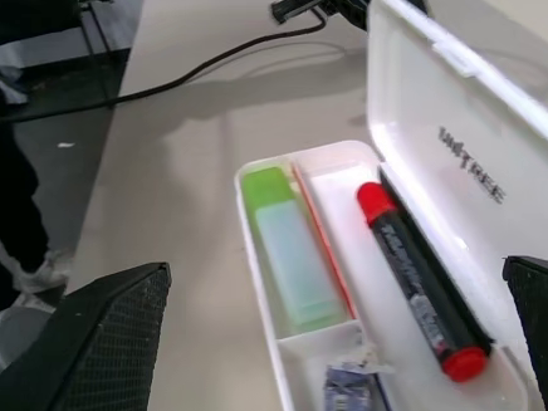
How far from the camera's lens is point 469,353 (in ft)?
0.583

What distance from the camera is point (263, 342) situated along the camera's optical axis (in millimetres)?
219

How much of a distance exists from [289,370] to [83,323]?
5.89 inches

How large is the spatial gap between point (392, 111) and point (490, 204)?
10.0cm

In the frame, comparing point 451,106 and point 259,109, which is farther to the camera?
point 259,109

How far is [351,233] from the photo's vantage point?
0.266 m

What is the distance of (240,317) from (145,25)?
0.458m

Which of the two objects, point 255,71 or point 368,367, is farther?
point 255,71

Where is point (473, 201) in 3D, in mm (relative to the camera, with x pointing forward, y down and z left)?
(196, -2, -80)

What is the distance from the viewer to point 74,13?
1.140 ft

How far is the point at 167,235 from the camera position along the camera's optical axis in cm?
29.0

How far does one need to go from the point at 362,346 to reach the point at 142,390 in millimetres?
134

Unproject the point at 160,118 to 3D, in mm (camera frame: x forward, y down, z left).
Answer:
(405, -69, 90)

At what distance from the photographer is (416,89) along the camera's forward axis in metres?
0.231

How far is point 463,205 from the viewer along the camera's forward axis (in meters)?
0.205

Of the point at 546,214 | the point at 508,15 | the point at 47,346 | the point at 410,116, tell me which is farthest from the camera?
the point at 508,15

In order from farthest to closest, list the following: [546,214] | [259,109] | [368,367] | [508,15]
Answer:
[508,15] → [259,109] → [368,367] → [546,214]

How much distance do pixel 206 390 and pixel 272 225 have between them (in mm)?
88

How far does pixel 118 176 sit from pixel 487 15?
1.220 ft

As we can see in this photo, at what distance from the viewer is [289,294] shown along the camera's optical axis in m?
0.230

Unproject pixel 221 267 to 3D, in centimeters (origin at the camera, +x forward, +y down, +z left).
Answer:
(26.3, 3.3, 2.7)

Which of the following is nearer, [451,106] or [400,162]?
[451,106]

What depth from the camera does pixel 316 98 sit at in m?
0.389
